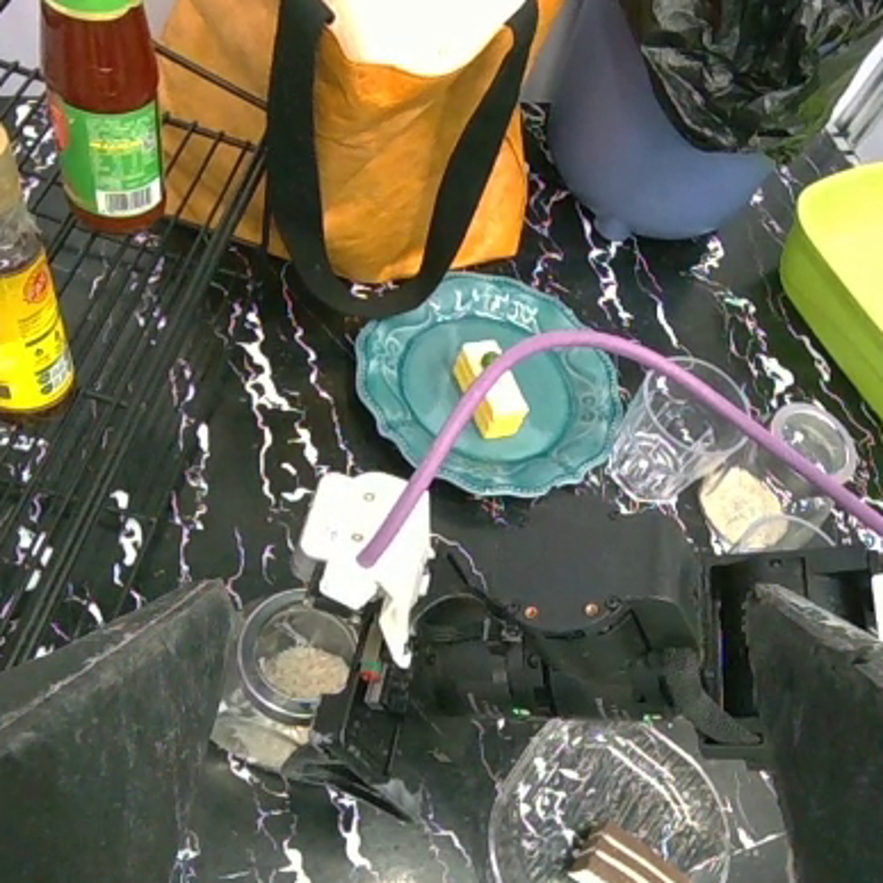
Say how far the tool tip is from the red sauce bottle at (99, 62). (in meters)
Around 0.380 m to the red sauce bottle at (99, 62).
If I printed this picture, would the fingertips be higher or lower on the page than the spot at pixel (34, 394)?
The fingertips are lower in the picture.
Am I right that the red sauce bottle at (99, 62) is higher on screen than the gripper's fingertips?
Yes.
